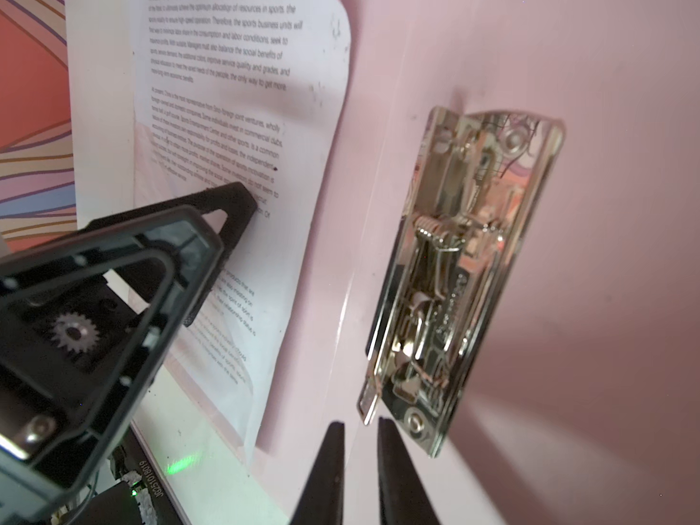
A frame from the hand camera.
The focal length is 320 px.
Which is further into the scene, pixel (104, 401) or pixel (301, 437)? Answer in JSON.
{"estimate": "pixel (301, 437)"}
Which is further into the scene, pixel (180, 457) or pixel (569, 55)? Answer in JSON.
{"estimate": "pixel (180, 457)"}
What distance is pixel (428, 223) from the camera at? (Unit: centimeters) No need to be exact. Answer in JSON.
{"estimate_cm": 10}
